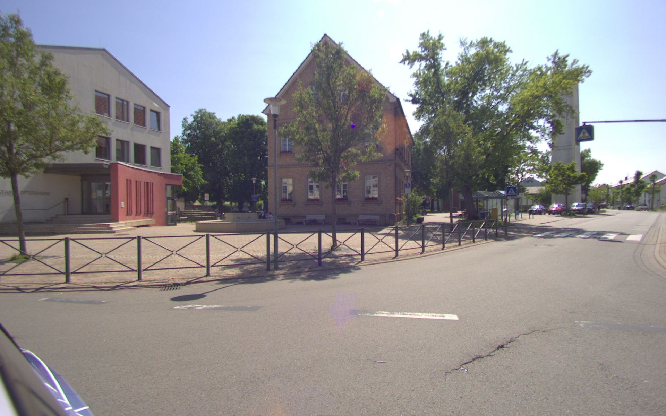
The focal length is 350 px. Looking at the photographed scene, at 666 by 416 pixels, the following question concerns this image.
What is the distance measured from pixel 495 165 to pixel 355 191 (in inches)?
453

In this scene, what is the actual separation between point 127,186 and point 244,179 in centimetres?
2429

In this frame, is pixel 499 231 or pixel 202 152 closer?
pixel 499 231

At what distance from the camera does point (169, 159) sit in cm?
3328

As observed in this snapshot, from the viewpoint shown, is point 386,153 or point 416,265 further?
point 386,153

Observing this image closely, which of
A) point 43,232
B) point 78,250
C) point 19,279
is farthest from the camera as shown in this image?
point 43,232

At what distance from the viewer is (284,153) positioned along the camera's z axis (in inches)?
1191

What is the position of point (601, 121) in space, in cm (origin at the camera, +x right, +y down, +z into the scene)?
(1476, -450, 1868)

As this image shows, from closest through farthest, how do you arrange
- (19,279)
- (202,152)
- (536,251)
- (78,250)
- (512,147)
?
(19,279) → (536,251) → (78,250) → (512,147) → (202,152)

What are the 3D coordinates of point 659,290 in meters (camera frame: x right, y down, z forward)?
(6.27, 1.53, 6.54)

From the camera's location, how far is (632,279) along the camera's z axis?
750 cm

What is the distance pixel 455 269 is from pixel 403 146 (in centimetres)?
2978

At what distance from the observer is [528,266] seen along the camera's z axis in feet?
30.0

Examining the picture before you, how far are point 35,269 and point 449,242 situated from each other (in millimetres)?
15034

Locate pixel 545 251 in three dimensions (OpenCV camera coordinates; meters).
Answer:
(7.65, 1.53, 12.16)

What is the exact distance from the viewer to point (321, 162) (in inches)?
563

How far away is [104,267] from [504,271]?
1078cm

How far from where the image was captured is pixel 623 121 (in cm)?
1804

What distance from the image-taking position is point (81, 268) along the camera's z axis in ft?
31.7

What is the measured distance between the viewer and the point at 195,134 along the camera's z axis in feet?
161

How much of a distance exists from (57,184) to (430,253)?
24698 millimetres

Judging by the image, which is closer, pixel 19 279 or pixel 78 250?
pixel 19 279

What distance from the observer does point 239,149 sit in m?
44.5
